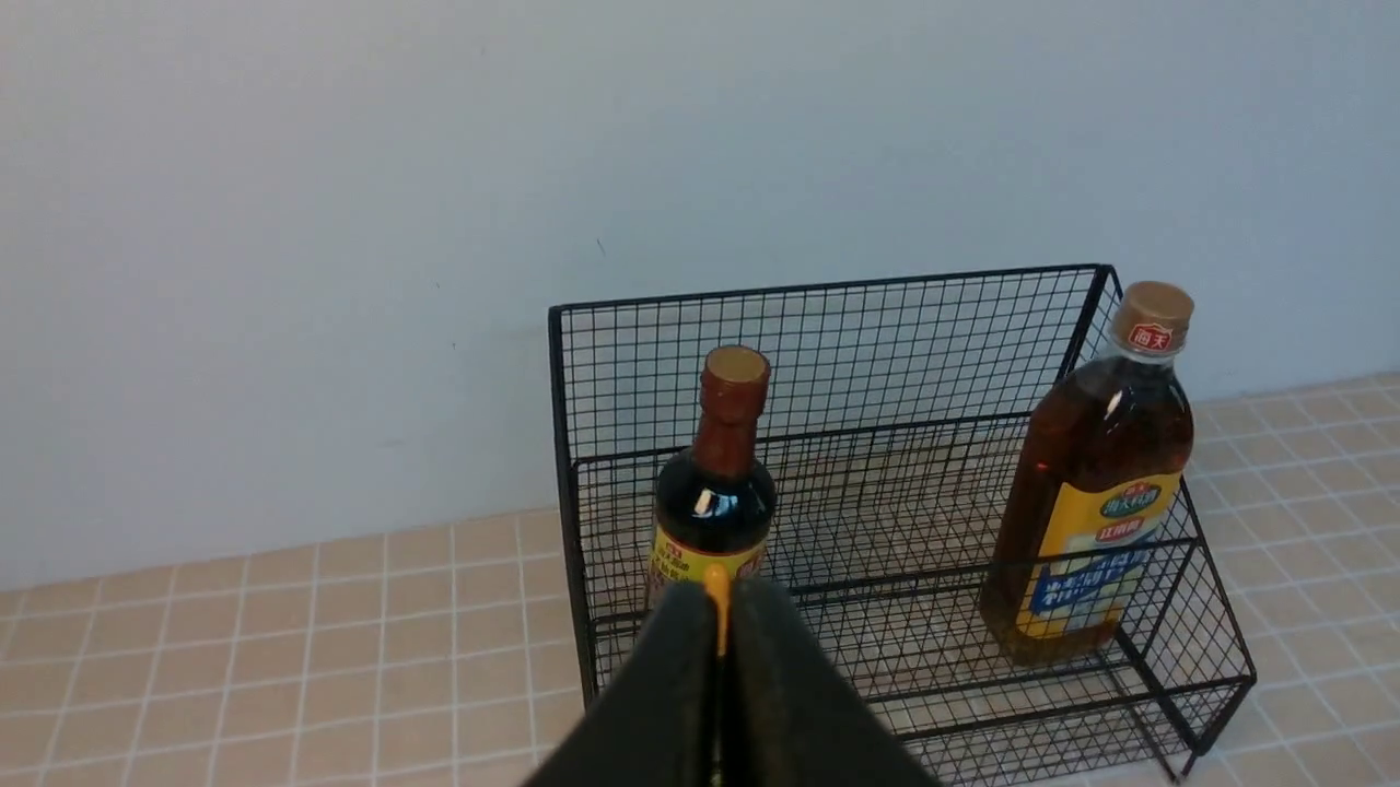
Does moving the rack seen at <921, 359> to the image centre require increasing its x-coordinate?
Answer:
No.
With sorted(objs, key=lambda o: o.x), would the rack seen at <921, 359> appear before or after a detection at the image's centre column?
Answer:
After.
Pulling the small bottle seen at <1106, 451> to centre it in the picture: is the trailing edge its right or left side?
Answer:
Right.
